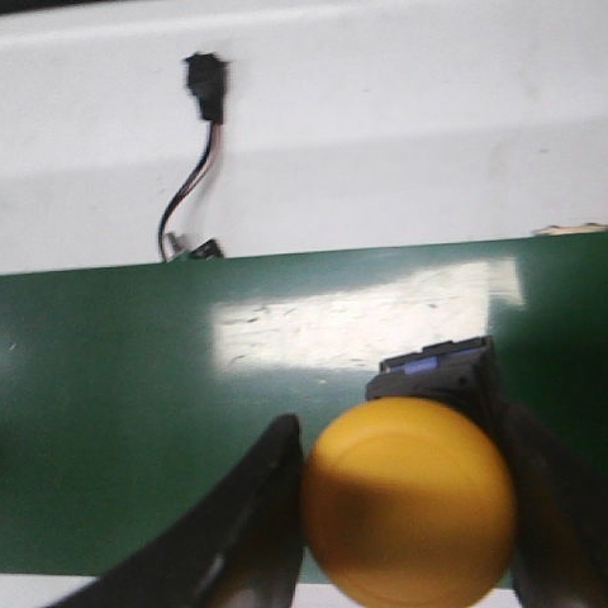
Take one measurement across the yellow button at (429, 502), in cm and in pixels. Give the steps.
Real size ≈ 3.2 cm
Endpoints: (303, 502), (513, 502)
Size in the image = 513 - 303 = 210 px
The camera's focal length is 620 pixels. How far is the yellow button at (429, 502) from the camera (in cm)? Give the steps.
Distance from the camera = focal length · real size / size in the image = 620 · 3.2 / 210 = 9.4 cm
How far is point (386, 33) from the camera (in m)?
0.362
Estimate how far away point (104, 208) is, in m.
0.392
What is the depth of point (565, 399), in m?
0.259
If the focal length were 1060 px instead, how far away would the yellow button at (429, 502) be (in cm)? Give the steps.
Distance from the camera = focal length · real size / size in the image = 1060 · 3.2 / 210 = 16.2 cm
